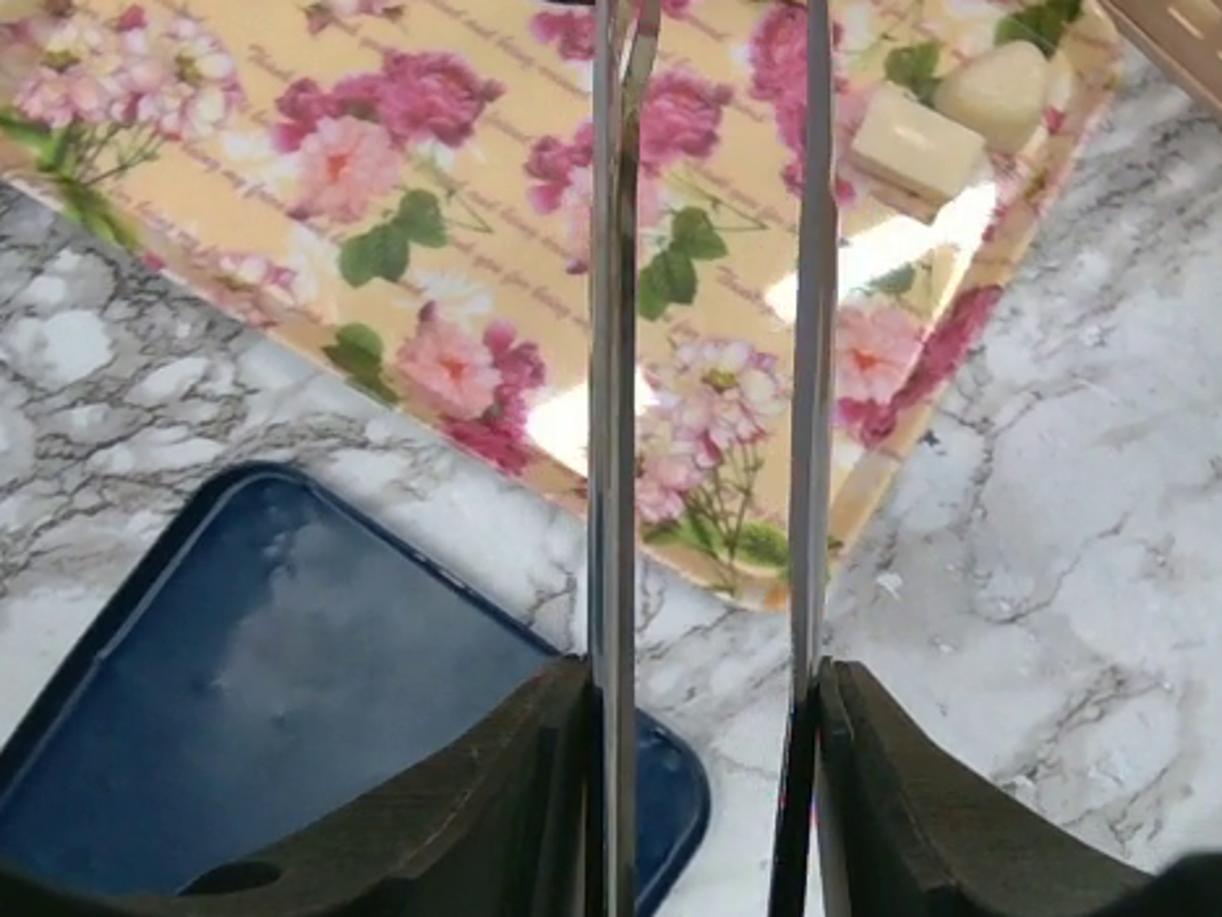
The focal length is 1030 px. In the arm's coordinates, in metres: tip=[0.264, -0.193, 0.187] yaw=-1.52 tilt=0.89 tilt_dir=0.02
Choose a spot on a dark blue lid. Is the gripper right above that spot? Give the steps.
Dark blue lid: at (278, 672)
Where the gripper would land: (708, 624)
Offset right in the picture ~ -0.133 m
Offset up in the picture ~ -0.014 m
Picture right, in the arm's axes = (cos(yaw), sin(yaw)) = (cos(-1.52), sin(-1.52)) = (0.051, -0.999)
Picture up, in the arm's axes = (-sin(yaw), cos(yaw)) = (0.999, 0.051)
Move = offset right * picture right + offset up * picture up = -0.133 * (0.051, -0.999) + (-0.014) * (0.999, 0.051) = (-0.021, 0.132) m
New position = tip + move = (0.264, -0.193) + (-0.021, 0.132) = (0.243, -0.061) m
Length of the move = sqrt((-0.021)**2 + 0.132**2) = 0.134 m
Lined up (within 0.02 m)? 0.134 >= 0.02, so no
